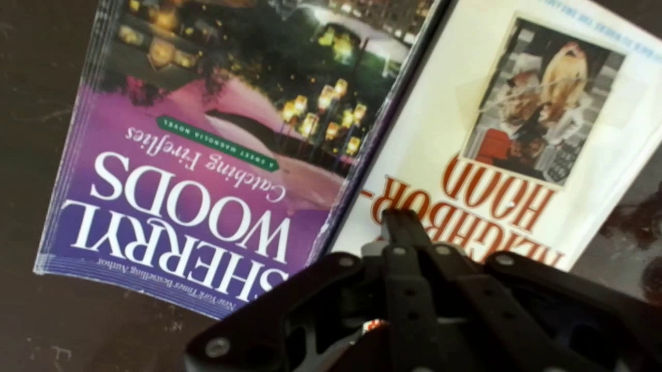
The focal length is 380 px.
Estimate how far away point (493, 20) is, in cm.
15.8
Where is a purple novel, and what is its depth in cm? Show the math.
Location: (232, 155)
Endpoints: (77, 98), (359, 168)
Span in the image = √((359 − 77)² + (168 − 98)²) = 291 px
Actual span ≈ 13.5 cm
Distance from the camera = focal length × actual span / span in the image = 380 × 13.5 / 291 = 17.6 cm
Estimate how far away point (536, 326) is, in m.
0.085
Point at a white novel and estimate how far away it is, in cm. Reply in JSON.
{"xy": [496, 139], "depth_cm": 17.1}
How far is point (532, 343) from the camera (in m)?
0.077
